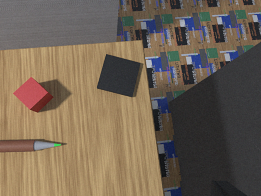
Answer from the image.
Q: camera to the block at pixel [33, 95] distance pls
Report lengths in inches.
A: Its depth is about 12.7 inches.
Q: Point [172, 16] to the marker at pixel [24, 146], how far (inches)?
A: It's about 51.0 inches.
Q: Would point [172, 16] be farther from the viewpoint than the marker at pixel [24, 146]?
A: yes
